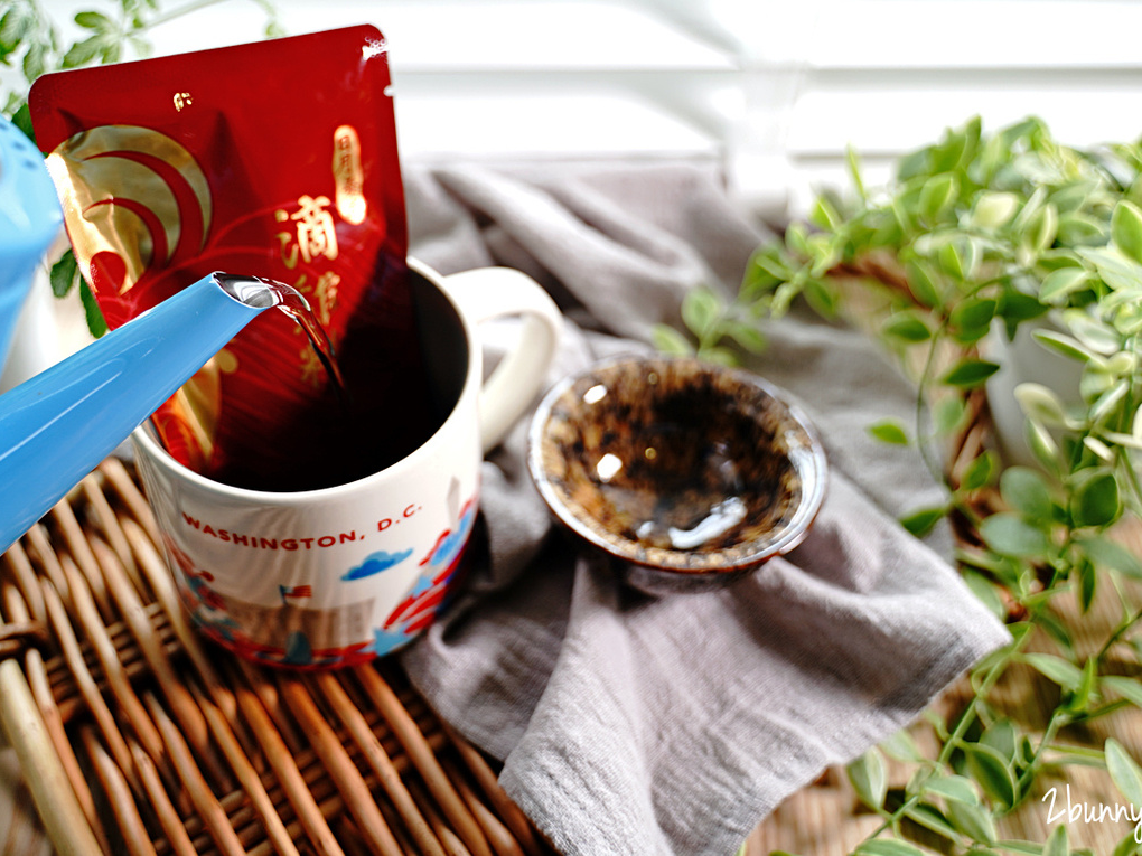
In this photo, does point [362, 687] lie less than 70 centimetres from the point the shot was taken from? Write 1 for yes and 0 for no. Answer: 1
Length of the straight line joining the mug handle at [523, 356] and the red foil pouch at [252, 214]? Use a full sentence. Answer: In the real scene, the mug handle at [523, 356] and the red foil pouch at [252, 214] are separated by 105 millimetres, point to point.
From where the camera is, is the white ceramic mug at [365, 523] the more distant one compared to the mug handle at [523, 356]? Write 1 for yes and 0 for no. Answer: 0
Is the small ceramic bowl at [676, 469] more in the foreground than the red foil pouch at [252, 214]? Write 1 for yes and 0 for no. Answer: 0
